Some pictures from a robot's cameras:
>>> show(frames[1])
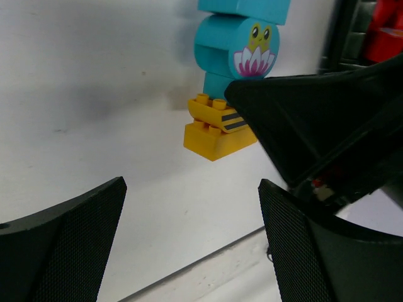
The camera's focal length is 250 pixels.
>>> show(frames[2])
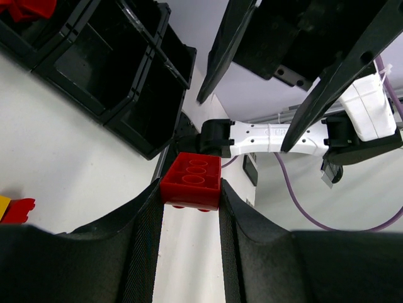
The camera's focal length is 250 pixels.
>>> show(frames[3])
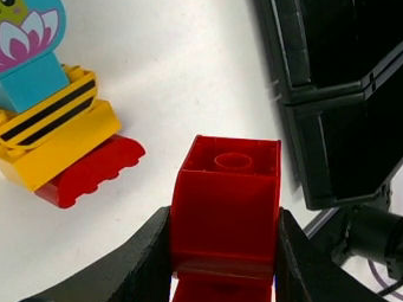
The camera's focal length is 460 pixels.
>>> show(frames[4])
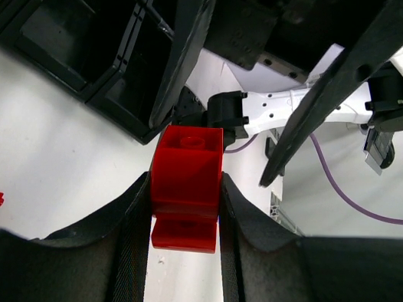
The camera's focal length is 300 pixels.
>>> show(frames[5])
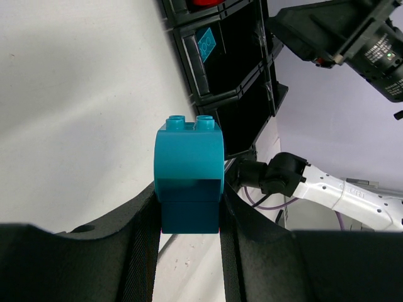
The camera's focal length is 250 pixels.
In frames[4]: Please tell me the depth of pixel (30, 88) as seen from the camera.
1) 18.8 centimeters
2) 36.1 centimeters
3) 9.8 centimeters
2) 36.1 centimeters
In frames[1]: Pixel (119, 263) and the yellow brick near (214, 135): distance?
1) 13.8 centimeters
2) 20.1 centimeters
2) 20.1 centimeters
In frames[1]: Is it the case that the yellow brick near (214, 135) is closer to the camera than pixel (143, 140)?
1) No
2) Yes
2) Yes
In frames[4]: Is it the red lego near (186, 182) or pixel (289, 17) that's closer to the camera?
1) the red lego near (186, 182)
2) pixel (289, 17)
1) the red lego near (186, 182)
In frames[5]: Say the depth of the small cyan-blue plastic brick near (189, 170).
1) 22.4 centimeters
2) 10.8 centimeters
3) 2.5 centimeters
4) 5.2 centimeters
2) 10.8 centimeters
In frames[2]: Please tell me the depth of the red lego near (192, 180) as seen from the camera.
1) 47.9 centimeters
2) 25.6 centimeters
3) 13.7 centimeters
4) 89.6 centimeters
3) 13.7 centimeters
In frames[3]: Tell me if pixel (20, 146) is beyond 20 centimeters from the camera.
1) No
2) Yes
2) Yes
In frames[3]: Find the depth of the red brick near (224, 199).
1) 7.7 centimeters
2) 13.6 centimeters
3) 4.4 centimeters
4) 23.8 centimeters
2) 13.6 centimeters
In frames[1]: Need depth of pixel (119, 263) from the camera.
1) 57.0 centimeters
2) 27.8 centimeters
2) 27.8 centimeters
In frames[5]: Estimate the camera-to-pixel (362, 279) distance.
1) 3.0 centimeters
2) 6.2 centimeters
1) 3.0 centimeters
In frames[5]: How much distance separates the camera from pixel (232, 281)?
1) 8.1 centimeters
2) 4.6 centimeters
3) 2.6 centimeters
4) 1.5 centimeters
1) 8.1 centimeters
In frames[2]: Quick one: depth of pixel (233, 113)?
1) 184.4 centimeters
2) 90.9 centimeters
2) 90.9 centimeters
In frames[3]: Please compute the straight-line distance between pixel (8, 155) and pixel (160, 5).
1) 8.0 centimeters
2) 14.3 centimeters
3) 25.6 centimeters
2) 14.3 centimeters
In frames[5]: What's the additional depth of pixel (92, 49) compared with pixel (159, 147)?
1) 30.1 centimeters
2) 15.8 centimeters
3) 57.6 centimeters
2) 15.8 centimeters
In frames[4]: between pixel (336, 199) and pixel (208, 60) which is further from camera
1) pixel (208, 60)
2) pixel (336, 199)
2) pixel (336, 199)
